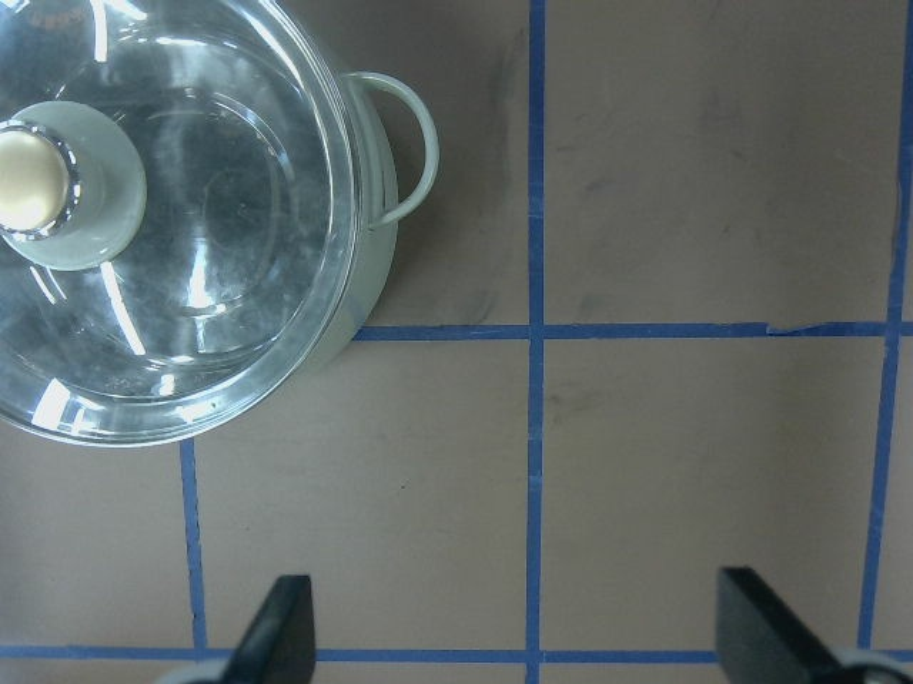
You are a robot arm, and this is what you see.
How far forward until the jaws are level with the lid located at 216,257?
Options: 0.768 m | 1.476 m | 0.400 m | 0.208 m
0.208 m
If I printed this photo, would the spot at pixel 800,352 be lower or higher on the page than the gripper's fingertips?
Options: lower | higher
higher
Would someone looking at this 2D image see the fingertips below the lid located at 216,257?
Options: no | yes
yes
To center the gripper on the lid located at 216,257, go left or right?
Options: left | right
left
